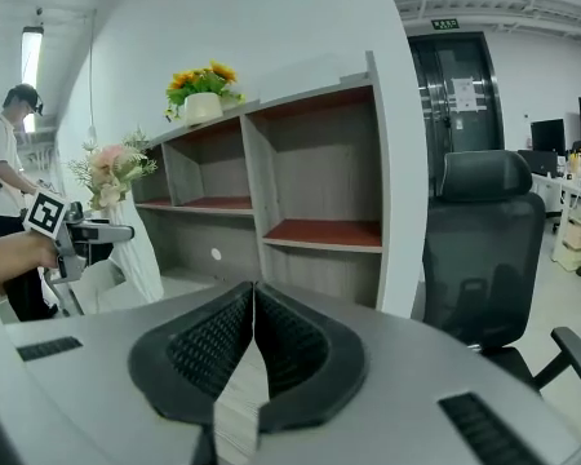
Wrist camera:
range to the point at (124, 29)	457 mm.
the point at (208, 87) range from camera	367 mm.
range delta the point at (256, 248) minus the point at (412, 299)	148 mm.
